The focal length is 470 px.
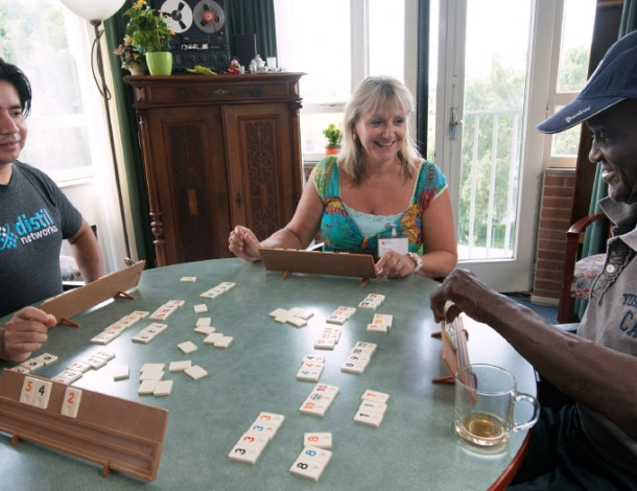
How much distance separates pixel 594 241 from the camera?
289 centimetres

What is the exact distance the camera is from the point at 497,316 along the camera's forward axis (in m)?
0.95

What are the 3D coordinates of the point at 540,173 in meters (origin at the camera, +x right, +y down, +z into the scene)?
(1.57, -0.51, 3.32)

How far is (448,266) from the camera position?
1837 mm

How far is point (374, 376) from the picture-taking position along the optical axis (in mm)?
1025

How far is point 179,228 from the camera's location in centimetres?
313

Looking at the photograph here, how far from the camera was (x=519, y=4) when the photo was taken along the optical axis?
10.2 feet

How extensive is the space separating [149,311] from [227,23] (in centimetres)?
234

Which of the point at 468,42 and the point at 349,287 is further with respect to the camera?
the point at 468,42

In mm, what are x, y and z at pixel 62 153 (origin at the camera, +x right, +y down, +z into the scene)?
(-1759, -634, 3225)

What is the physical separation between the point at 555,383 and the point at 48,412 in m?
0.94

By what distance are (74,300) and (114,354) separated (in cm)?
30

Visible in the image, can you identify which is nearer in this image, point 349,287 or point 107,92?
point 349,287

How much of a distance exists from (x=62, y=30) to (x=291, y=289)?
9.02 ft

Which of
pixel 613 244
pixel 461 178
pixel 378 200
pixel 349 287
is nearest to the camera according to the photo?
pixel 613 244

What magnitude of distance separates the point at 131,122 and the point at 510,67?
2684 mm

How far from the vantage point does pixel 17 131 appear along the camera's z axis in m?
1.62

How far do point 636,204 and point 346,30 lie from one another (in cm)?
276

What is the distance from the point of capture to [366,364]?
41.8 inches

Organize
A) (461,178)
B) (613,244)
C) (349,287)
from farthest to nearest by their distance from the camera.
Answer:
1. (461,178)
2. (349,287)
3. (613,244)

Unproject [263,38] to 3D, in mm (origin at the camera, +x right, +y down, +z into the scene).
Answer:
(-383, -1450, 3287)

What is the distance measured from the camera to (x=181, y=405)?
0.95m
